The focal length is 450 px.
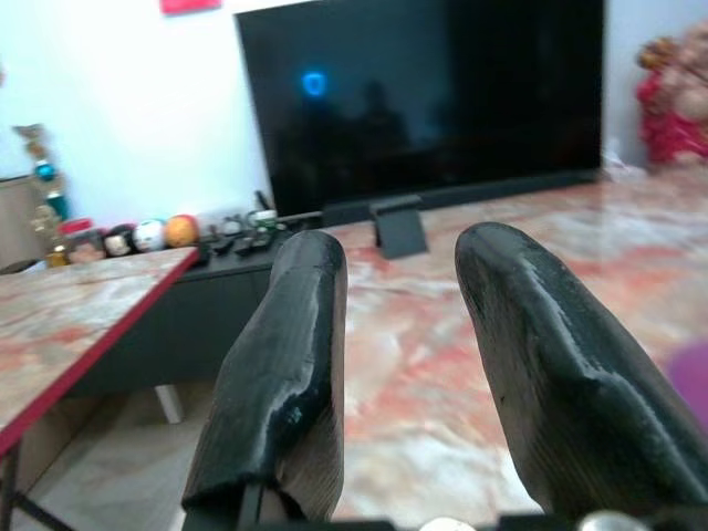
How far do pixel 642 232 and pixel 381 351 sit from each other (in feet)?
1.346

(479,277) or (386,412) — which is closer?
(479,277)

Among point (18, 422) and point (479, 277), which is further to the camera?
point (18, 422)

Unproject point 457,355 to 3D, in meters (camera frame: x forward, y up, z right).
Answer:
(0.377, -0.079, 0.092)

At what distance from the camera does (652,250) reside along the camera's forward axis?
512 millimetres

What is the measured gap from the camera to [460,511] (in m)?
0.235

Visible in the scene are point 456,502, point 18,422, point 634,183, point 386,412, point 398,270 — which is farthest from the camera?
point 634,183

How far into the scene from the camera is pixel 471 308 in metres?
0.099

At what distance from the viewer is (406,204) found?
0.637 metres

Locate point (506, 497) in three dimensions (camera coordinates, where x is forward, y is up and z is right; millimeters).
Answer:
(238, -128, 86)

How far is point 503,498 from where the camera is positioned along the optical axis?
0.782ft

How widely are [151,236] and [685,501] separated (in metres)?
1.658

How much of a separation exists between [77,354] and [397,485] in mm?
425

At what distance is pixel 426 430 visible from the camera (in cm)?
29.8

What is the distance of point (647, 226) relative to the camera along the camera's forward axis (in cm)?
59.0

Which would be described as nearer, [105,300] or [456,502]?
[456,502]

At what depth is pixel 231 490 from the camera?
58mm

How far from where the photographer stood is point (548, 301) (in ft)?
0.217

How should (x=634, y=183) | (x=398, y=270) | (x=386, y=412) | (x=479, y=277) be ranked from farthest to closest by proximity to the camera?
(x=634, y=183) → (x=398, y=270) → (x=386, y=412) → (x=479, y=277)

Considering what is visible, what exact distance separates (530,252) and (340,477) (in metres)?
0.053

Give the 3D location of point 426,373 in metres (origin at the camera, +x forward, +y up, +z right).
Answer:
(0.361, -0.091, 0.063)

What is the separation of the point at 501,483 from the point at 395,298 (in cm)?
27.5

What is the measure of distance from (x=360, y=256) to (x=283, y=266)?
1.940ft
